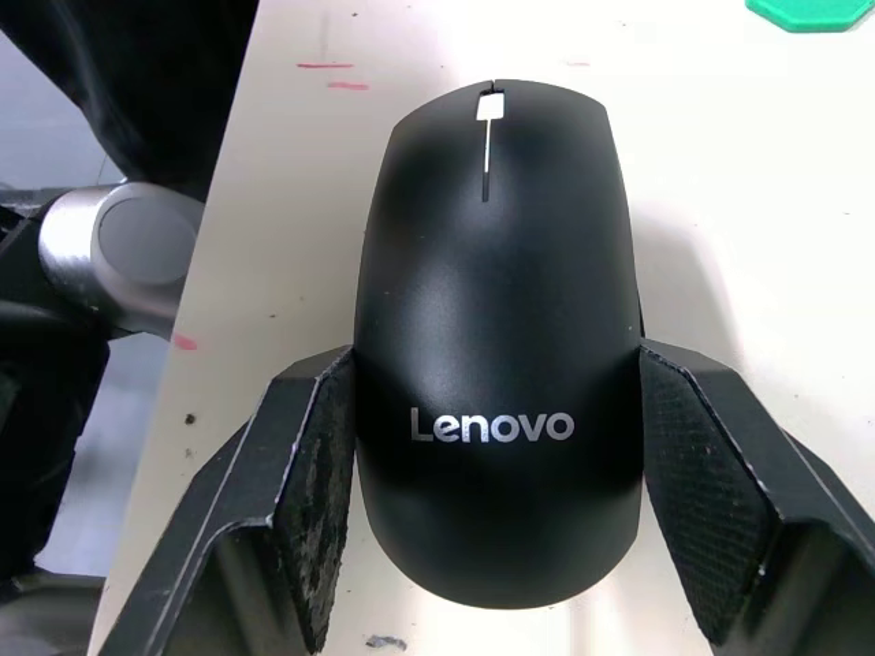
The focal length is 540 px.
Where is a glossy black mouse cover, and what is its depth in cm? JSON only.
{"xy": [499, 317], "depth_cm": 8.7}
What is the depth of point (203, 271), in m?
0.17
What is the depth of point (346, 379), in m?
0.09
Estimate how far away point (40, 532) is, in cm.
28.4
